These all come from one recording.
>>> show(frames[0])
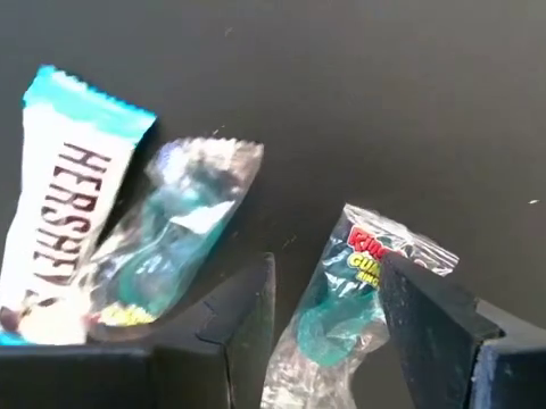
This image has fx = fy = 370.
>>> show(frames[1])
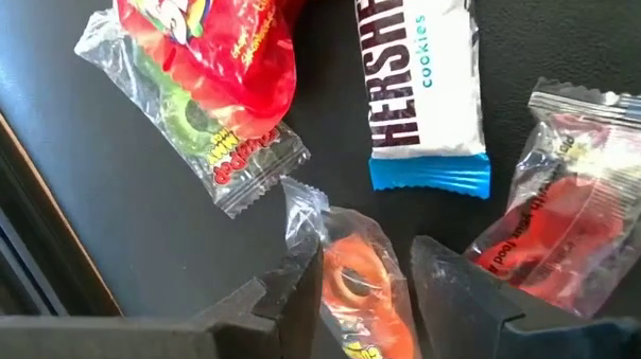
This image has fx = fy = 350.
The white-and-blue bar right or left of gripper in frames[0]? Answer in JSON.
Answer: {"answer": "left"}
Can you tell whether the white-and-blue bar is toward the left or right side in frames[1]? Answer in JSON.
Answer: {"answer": "right"}
